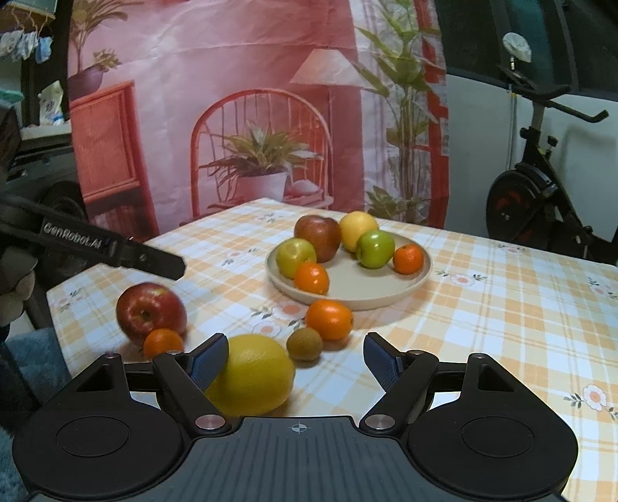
> In the image, which direction should the red apple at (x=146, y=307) be nudged to increase its distance from the small orange at (x=329, y=317), left or right?
Left.
> If the box drawn around the lemon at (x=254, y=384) is expanded until it covers the red apple too, which vertical edge of the box stays where it was, the left or right one?
Right.
> If an editor dragged the two together until they overlapped, respecting occlusion by depth, which of the lemon or the small orange at (x=329, y=317) would stay fully visible?
The lemon.
